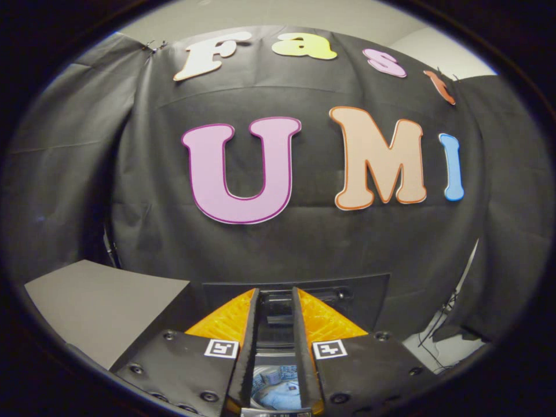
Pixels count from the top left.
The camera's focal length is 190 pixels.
- How long would a straight line from the spot at pixel (306, 226) to the black booth wall at (313, 243) be?
- About 0.057 m
- How long would a straight line from the spot at pixel (198, 168) to the spot at pixel (237, 96) be?
- About 0.250 m
- How long would a straight line from the spot at pixel (296, 88) to the spot at pixel (179, 161) be?
- About 0.391 m
- How long would a straight line from the spot at pixel (152, 207) to the spot at pixel (395, 198) be?
- About 0.698 m
- Range to the black booth wall at (313, 243)?
- About 0.475 m
